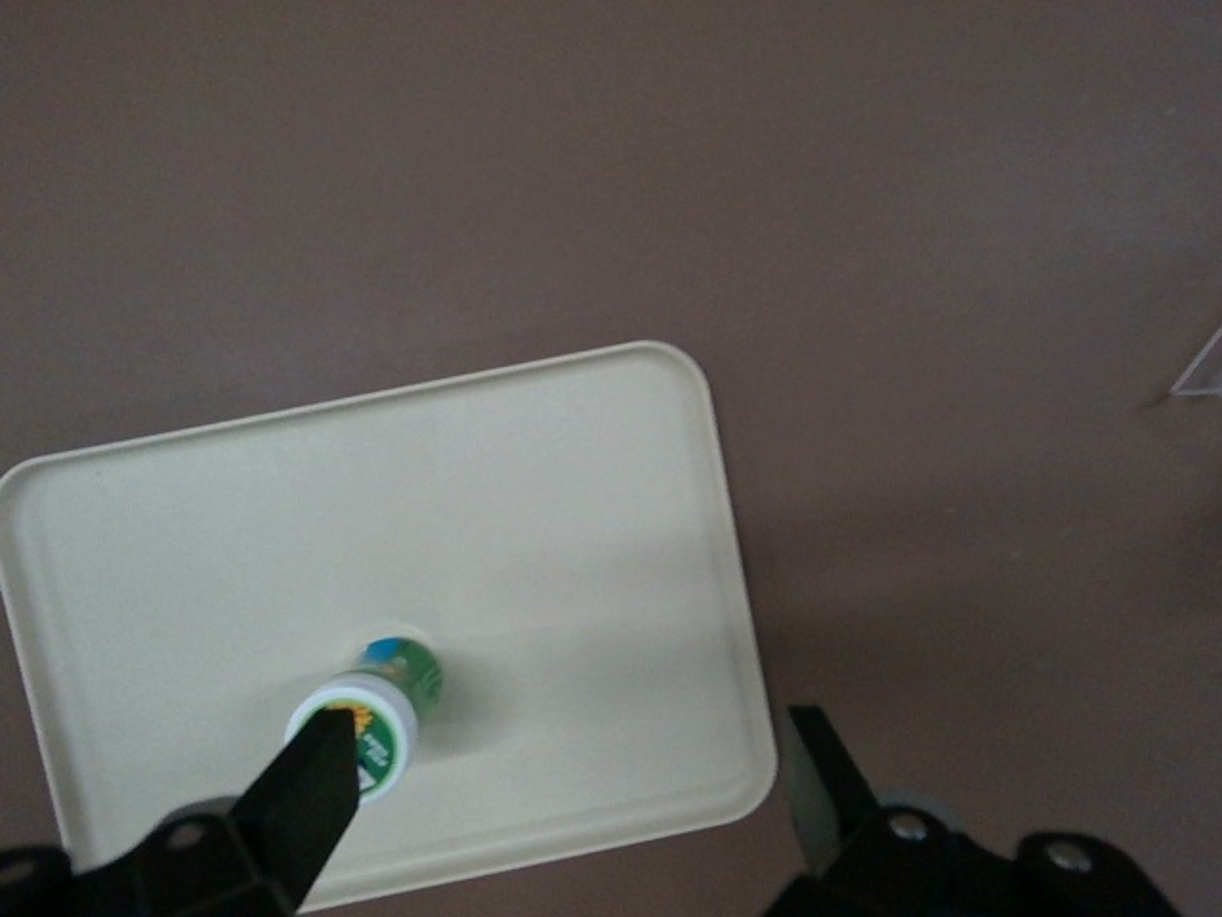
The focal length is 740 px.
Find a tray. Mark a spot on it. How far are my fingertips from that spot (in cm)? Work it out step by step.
Where the fingertips would meet: at (573, 712), depth ≈ 15.5 cm
Tray: at (480, 518), depth ≈ 40.0 cm
Ahead = object depth - fingertip depth = 40.0 - 15.5 = 24.5 cm
Right of the fingertips ≈ -6.6 cm
Down from the fingertips ≈ -2.1 cm
Distance = sqrt(ahead^2 + right^2 + down^2) = sqrt(24.5^2 + (-6.6)^2 + (-2.1)^2) = 25.5 cm
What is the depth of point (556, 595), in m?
0.403
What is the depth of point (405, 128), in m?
0.390
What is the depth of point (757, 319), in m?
0.403
